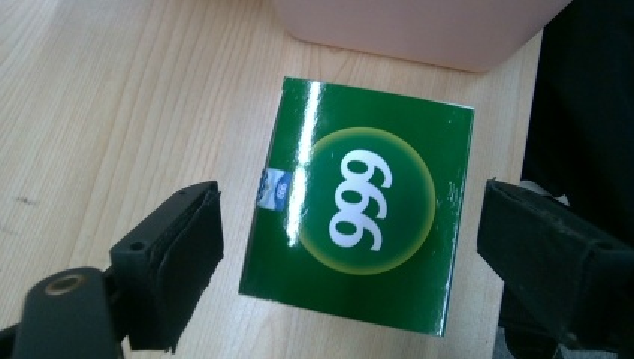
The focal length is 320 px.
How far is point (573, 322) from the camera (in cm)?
6.2
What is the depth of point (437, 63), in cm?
20.0
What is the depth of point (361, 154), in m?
0.123
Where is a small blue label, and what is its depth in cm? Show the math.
Location: (274, 186)
Edges: (269, 210), (278, 169)
Size in pixels = √((278 - 269)² + (210 - 169)²) = 42 px
Real size ≈ 1.6 cm
Depth = focal length × real size / size in pixels = 320 × 1.6 / 42 = 12.2 cm
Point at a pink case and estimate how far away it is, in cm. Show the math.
Location: (417, 29)
Edges: (293, 35), (533, 35)
Size in pixels = 533 - 293 = 240 px
Real size ≈ 13.2 cm
Depth = focal length × real size / size in pixels = 320 × 13.2 / 240 = 17.6 cm
